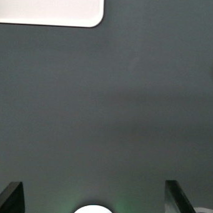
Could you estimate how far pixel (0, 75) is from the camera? 0.595 m
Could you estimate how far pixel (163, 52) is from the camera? 0.588 m
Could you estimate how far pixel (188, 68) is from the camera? 0.602 m
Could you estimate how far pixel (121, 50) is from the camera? 0.588 m
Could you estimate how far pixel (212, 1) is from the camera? 0.554 m
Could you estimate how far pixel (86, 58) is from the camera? 0.588 m
